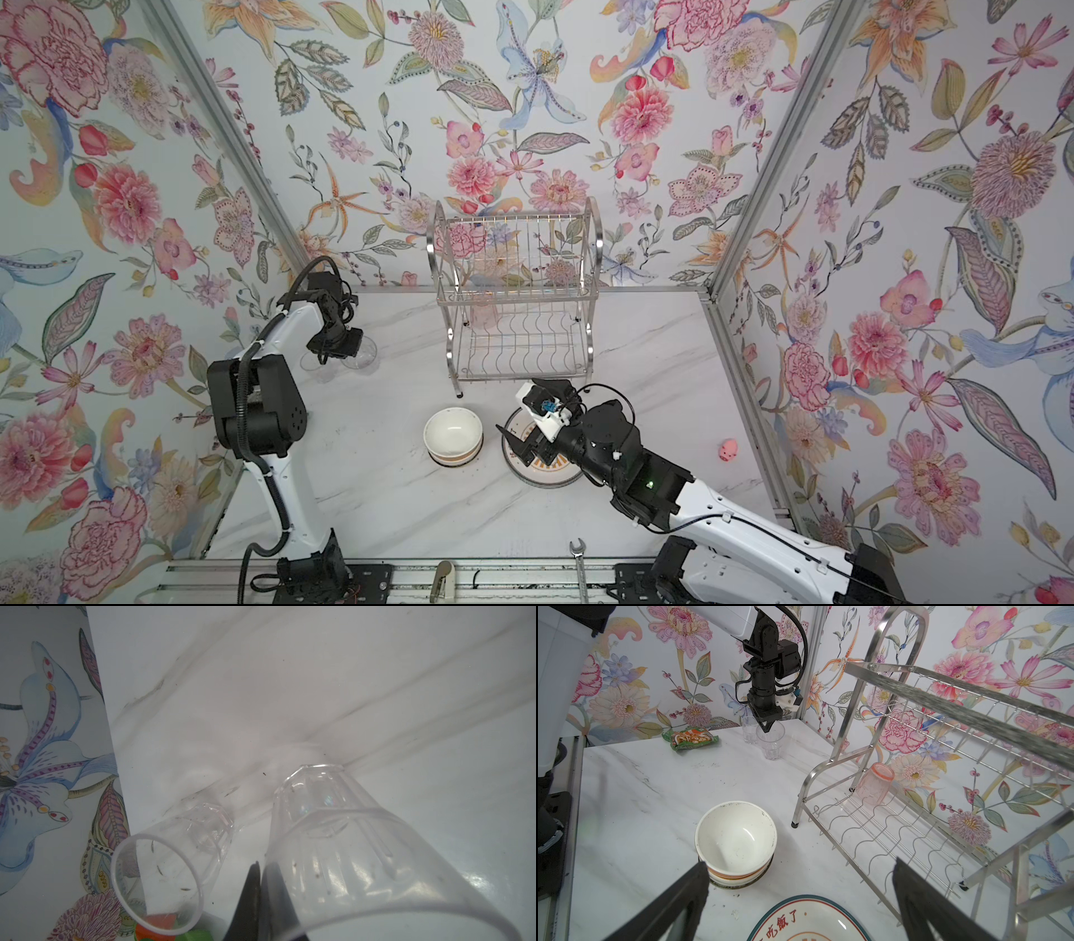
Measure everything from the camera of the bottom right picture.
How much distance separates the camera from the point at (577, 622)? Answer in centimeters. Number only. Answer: 20.0
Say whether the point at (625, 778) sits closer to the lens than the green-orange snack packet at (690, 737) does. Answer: yep
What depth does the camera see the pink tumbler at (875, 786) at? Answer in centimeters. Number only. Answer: 44.7
